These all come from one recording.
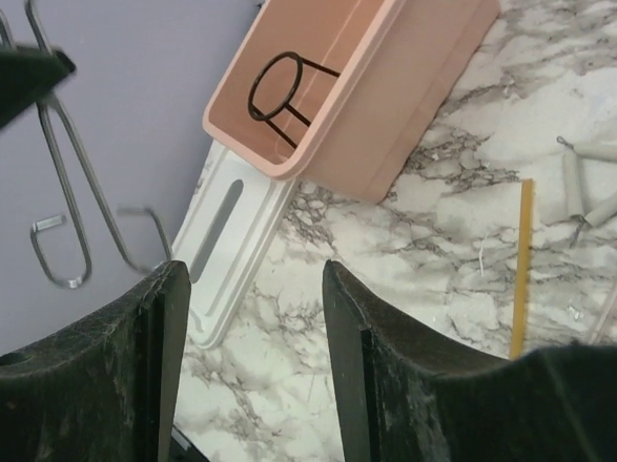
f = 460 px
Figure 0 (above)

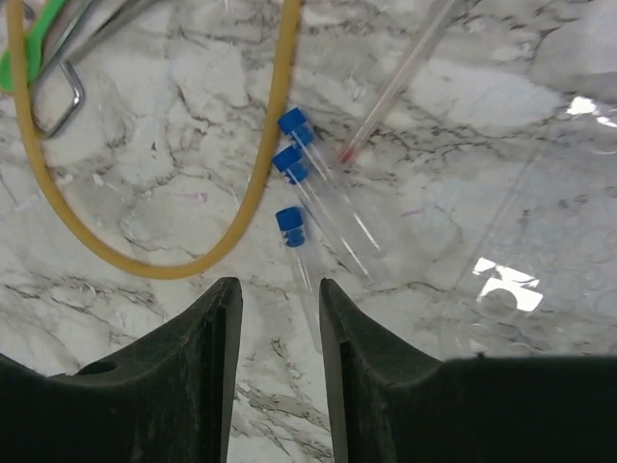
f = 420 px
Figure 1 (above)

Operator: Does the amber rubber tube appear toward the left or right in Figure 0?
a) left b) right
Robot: b
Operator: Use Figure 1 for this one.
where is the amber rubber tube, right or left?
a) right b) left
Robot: b
